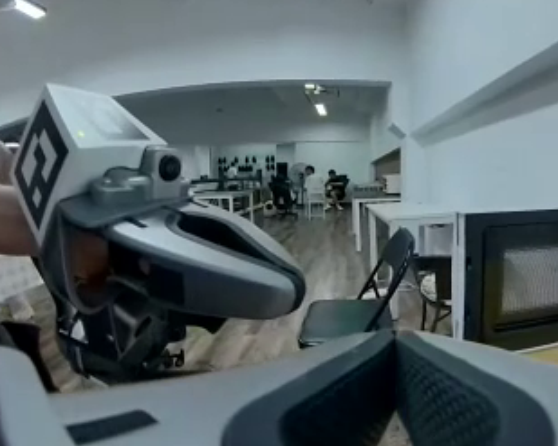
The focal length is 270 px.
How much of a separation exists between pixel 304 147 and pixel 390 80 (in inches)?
85.46

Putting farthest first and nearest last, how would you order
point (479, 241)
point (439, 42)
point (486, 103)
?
1. point (439, 42)
2. point (486, 103)
3. point (479, 241)

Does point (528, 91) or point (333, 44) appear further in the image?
point (333, 44)

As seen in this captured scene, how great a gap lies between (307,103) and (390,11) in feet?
7.03

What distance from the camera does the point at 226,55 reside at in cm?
322.8

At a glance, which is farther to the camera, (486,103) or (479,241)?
(486,103)

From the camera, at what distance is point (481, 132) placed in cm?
133.7

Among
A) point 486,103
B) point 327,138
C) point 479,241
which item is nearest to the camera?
point 479,241

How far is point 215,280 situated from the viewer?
0.456ft

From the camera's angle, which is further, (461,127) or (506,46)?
(461,127)

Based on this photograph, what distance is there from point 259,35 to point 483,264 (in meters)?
3.67

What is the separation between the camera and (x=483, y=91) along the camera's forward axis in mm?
1077

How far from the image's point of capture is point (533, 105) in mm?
781

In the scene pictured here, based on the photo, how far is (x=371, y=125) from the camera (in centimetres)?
424.6

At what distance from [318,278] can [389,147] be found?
2.12 metres

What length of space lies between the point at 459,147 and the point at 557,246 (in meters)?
1.83

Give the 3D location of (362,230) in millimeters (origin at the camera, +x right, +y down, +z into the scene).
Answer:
(1121, 111, 3669)

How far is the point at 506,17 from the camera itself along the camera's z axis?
69.9 cm

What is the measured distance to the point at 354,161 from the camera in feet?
14.85

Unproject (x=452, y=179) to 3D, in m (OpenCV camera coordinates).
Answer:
(1.405, -0.356, 1.915)

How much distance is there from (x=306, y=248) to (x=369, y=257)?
40.30 inches

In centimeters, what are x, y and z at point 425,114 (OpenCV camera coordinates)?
(126.9, -100.5, 210.4)

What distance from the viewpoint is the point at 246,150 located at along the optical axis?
5.02 m
